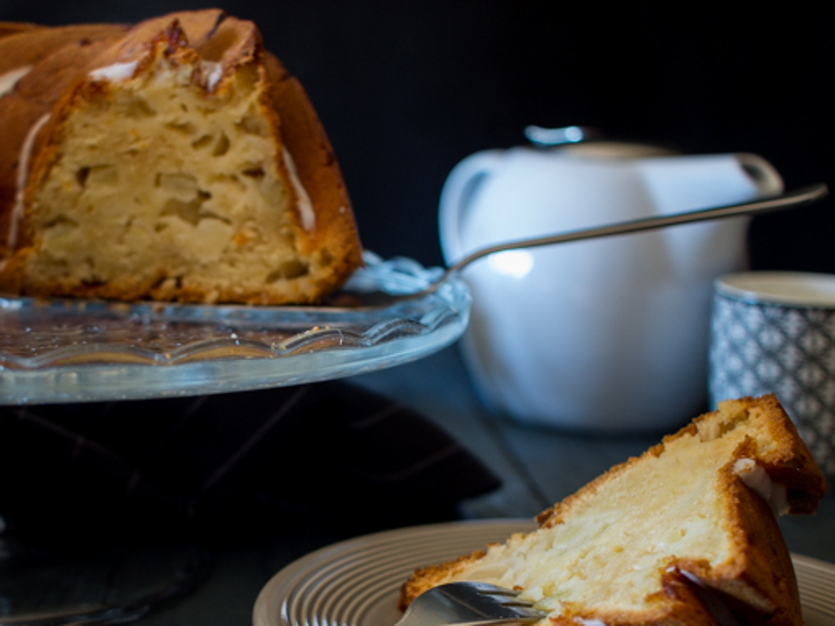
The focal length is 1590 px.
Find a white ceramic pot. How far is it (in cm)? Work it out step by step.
Position in the image: (594, 288)
Opposite edges: (508, 413), (676, 156)
Apparent span = √((676 - 508)² + (413 - 156)²) = 307 px
Actual span ≈ 14.3 cm
Depth = focal length · actual span / apparent span = 1590 · 14.3 / 307 = 74.1 cm
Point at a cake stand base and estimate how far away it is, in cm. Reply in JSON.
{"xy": [4, 587], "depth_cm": 54.7}
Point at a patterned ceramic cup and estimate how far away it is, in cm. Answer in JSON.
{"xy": [816, 359], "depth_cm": 67.4}
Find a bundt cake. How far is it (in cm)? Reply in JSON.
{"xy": [658, 584], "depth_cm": 42.6}
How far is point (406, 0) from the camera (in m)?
0.931
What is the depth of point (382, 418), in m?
0.641
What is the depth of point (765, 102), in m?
0.940
